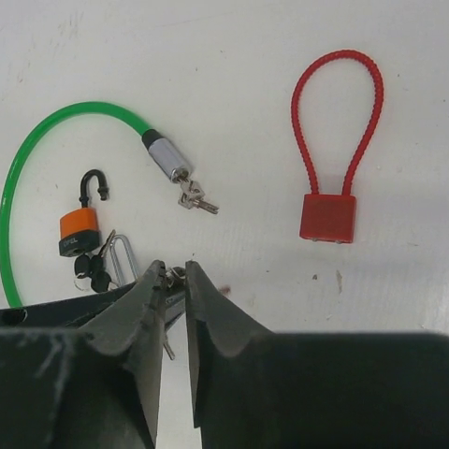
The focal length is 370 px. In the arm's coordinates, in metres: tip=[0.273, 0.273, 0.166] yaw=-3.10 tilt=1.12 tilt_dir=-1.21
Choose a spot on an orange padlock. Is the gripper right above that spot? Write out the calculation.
Orange padlock: at (79, 229)
Where the gripper would land: (286, 274)
Gap right in the picture: about -0.202 m
Gap up in the picture: about 0.045 m
Picture right, in the arm's axes = (cos(yaw), sin(yaw)) = (cos(-3.10), sin(-3.10)) = (-0.999, -0.042)
Picture up, in the arm's axes = (-sin(yaw), cos(yaw)) = (0.042, -0.999)
Move = gap right * picture right + gap up * picture up = -0.202 * (-0.999, -0.042) + 0.045 * (0.042, -0.999) = (0.204, -0.036) m
Goal = tip + move = (0.273, 0.273) + (0.204, -0.036) = (0.477, 0.237) m
Distance to move = sqrt(0.204^2 + (-0.036)^2) = 0.207 m
Lined up (within 0.02 m)? 0.207 >= 0.02, so no
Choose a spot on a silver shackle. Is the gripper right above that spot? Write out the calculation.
Silver shackle: at (123, 256)
Where the gripper would land: (286, 274)
Gap right in the picture: about -0.160 m
Gap up in the picture: about 0.018 m
Picture right, in the arm's axes = (cos(yaw), sin(yaw)) = (cos(-3.10), sin(-3.10)) = (-0.999, -0.042)
Picture up, in the arm's axes = (-sin(yaw), cos(yaw)) = (0.042, -0.999)
Move = gap right * picture right + gap up * picture up = -0.160 * (-0.999, -0.042) + 0.018 * (0.042, -0.999) = (0.161, -0.011) m
Goal = tip + move = (0.273, 0.273) + (0.161, -0.011) = (0.434, 0.262) m
Distance to move = sqrt(0.161^2 + (-0.011)^2) = 0.161 m
Lined up (within 0.02 m)? 0.161 >= 0.02, so no
